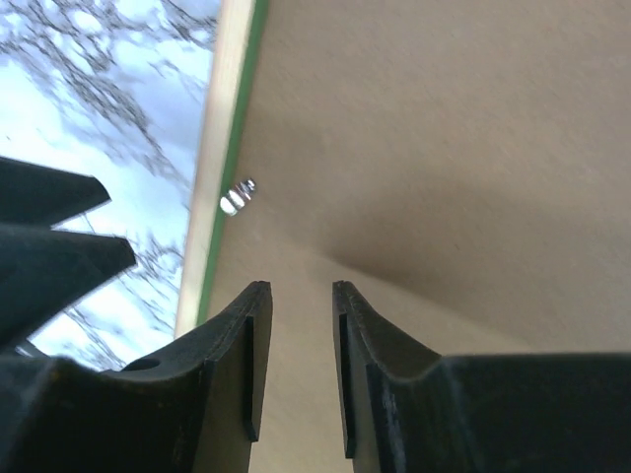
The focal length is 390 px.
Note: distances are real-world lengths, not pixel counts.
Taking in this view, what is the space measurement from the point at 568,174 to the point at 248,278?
146 millimetres

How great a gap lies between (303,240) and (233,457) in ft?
0.345

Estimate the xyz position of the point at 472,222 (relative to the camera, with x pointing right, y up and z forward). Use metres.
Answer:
(0.055, 0.006, 0.137)

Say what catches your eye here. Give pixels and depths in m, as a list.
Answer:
- backing board [444,148]: 0.132 m

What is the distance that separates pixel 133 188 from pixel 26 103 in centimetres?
10.3

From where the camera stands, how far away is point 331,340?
191mm

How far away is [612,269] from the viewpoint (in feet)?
0.399

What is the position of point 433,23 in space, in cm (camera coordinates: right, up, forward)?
(3.6, 6.7, 12.0)

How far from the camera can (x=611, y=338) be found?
0.424 feet

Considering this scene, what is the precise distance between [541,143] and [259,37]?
0.108 m

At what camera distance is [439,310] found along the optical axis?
15.6 centimetres

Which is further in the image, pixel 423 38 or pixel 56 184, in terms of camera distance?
pixel 56 184

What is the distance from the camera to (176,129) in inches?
7.95

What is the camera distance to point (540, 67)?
0.111 meters

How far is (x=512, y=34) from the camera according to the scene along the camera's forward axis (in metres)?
0.111

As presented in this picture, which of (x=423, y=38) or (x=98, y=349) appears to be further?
(x=98, y=349)

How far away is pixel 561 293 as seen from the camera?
13.1 centimetres

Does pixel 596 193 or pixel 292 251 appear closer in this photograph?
pixel 596 193
